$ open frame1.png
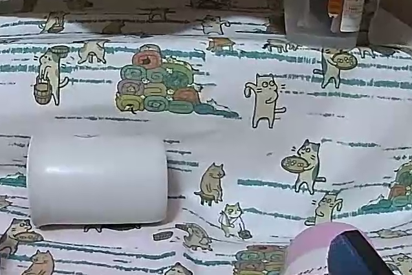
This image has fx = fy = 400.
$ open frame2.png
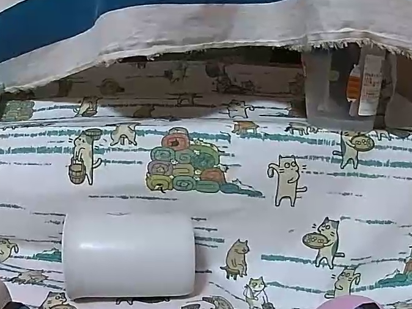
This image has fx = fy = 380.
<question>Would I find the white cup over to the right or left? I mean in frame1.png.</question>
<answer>Left</answer>
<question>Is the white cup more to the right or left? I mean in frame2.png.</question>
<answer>Left</answer>
